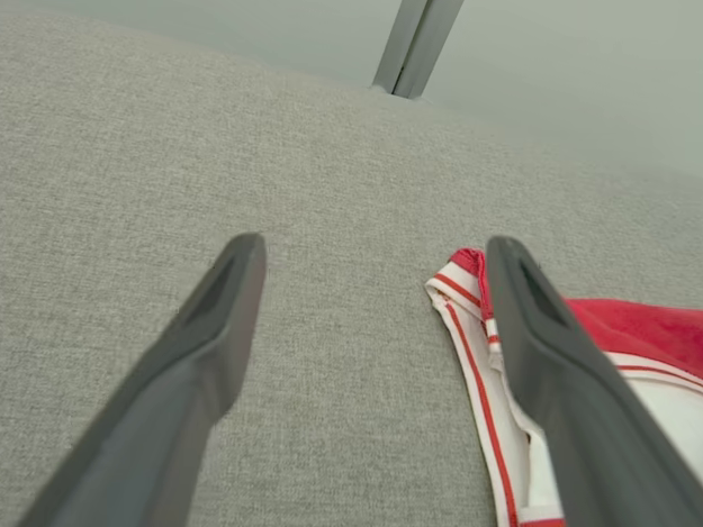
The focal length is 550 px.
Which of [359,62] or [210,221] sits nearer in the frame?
[210,221]

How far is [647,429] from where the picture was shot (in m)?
0.07

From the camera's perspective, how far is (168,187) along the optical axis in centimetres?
27.4

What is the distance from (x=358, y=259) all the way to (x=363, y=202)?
0.05 m

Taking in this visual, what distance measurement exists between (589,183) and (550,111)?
1.364 feet

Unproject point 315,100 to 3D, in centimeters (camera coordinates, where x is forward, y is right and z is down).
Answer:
(39.5, -2.6, -12.1)

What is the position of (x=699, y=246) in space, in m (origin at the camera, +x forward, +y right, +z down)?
(0.405, 0.264, -0.013)

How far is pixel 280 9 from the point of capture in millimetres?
668

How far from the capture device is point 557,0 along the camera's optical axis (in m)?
0.68

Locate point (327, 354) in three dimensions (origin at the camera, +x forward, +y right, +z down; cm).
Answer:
(23.5, -0.9, 3.8)

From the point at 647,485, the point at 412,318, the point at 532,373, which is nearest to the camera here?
the point at 647,485

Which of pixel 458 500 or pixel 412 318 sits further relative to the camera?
pixel 412 318

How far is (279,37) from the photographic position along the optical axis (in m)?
0.69

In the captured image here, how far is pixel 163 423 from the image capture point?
0.220 feet

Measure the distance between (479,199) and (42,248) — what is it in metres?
0.25

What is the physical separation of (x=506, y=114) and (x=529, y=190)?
0.46 metres

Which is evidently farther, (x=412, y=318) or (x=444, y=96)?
(x=444, y=96)

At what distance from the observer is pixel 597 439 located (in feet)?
0.22

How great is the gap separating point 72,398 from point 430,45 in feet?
2.17

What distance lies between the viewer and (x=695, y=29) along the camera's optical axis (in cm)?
72.2

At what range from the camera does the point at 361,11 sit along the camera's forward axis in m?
0.68

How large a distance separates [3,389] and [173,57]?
27.5cm

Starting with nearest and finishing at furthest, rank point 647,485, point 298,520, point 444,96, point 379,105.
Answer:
point 647,485, point 298,520, point 379,105, point 444,96
